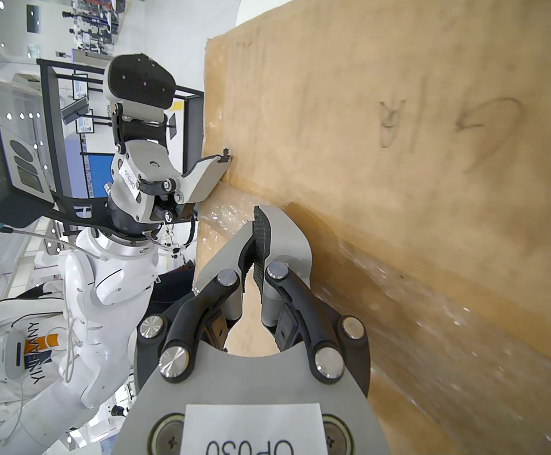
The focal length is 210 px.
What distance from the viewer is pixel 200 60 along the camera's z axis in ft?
5.88

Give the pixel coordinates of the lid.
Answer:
[365, 151]

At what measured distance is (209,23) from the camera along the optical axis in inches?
62.87
